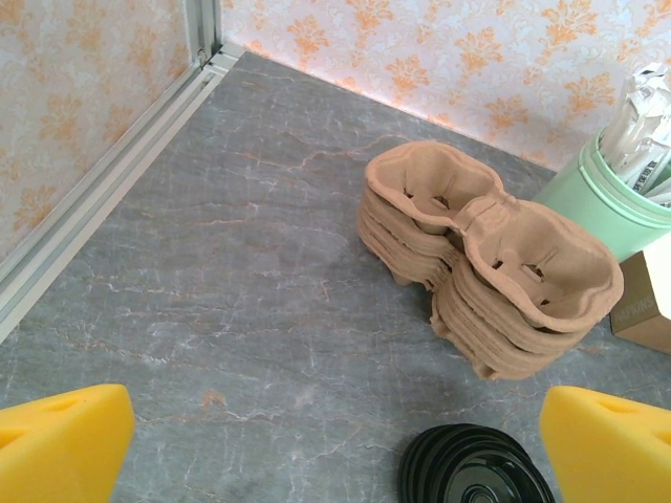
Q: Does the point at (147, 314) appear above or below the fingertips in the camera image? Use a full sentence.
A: In the camera image, the point at (147, 314) is above the fingertips.
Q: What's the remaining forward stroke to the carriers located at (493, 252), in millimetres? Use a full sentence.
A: Only counting the approach direction, the carriers located at (493, 252) is forward of the fingertip plane by 230 mm.
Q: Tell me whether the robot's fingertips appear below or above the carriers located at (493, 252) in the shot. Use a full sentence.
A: The robot's fingertips appear below the carriers located at (493, 252) in the shot.
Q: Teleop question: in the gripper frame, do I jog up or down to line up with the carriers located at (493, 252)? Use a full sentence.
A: For pointing at the carriers located at (493, 252), the required vertical shift in the gripper frame is down.
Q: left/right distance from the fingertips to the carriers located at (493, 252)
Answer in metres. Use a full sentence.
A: The off-center distance of the carriers located at (493, 252) from the gripper centerline is 0.126 m to the right.
